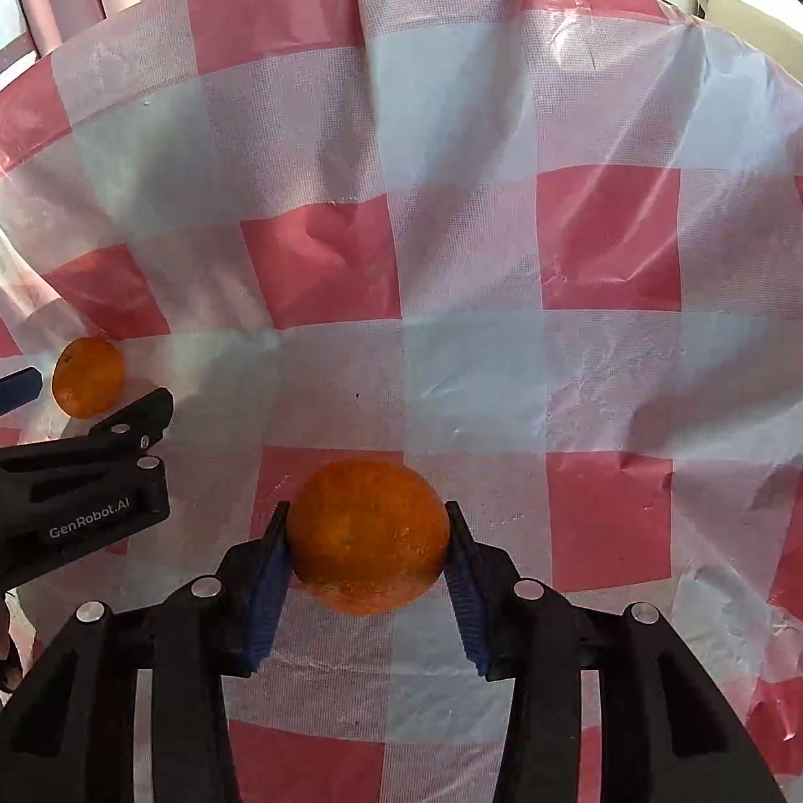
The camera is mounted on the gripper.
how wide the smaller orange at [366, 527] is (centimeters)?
4.1
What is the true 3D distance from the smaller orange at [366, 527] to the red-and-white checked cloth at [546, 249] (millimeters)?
122
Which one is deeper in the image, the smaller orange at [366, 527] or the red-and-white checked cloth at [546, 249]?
red-and-white checked cloth
